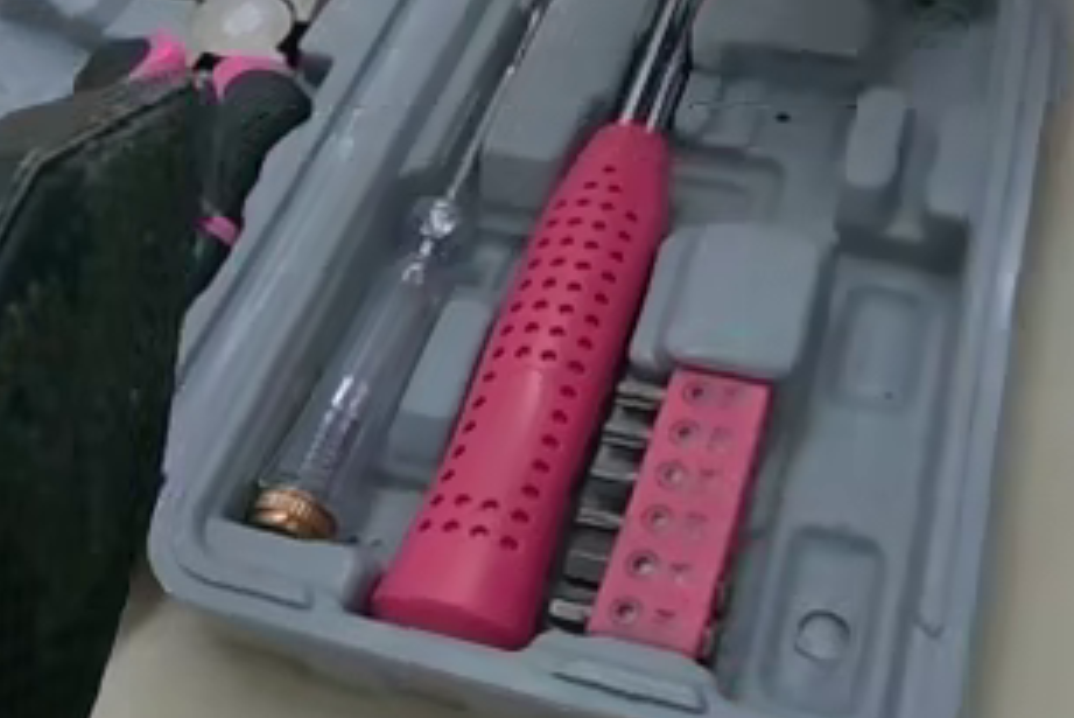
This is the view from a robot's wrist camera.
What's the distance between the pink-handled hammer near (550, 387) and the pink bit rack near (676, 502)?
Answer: About 0.027 m
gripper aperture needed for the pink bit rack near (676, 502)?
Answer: About 0.016 m
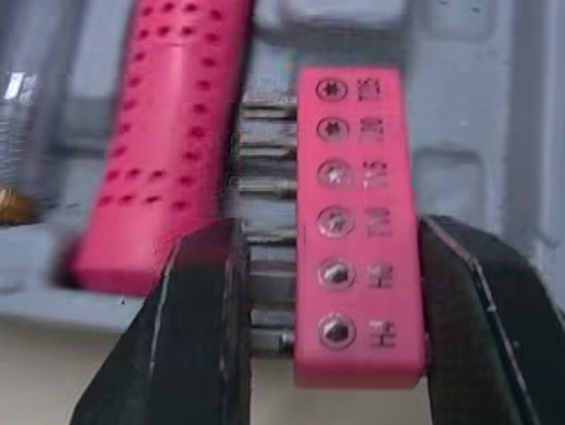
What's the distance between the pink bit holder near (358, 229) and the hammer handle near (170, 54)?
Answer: About 0.053 m
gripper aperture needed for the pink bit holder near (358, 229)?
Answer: About 0.016 m
